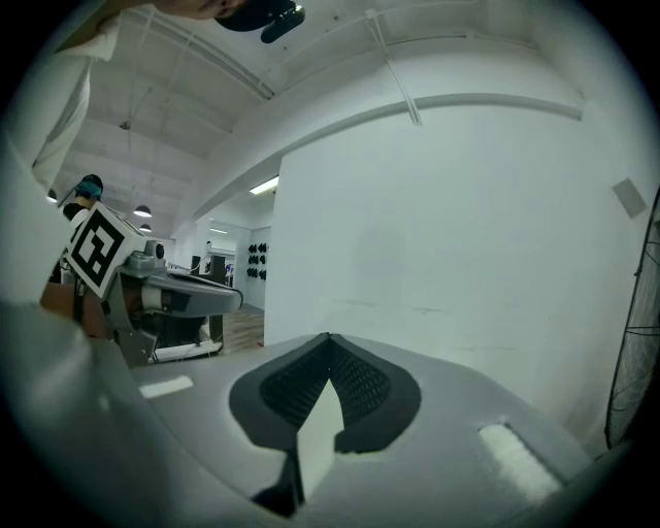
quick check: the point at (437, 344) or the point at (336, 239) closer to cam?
point at (437, 344)
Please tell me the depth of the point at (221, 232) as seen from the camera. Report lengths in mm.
3943
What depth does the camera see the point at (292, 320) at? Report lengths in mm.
855
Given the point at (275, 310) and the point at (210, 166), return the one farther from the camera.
point at (210, 166)
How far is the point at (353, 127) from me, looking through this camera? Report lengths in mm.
774
